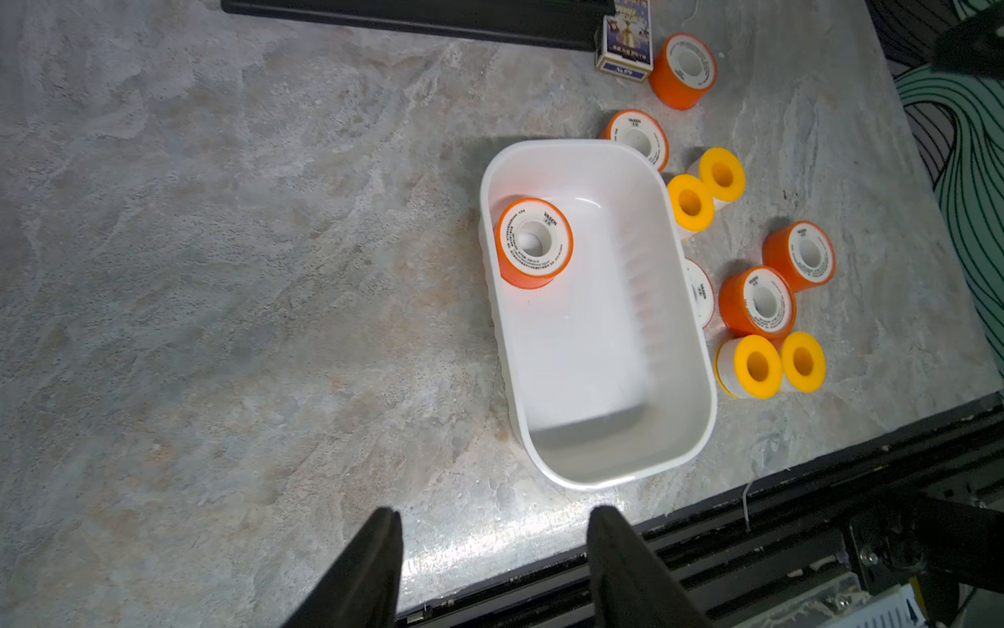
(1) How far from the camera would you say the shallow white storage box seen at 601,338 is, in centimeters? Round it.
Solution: Depth: 32 centimeters.
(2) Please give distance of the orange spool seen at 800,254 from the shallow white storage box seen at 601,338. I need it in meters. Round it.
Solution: Just about 0.25 meters.
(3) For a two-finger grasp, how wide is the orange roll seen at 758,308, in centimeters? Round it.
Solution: roughly 8 centimeters
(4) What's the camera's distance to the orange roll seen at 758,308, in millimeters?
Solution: The depth is 362 millimeters.
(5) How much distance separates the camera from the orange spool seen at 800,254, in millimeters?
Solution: About 378 millimeters.
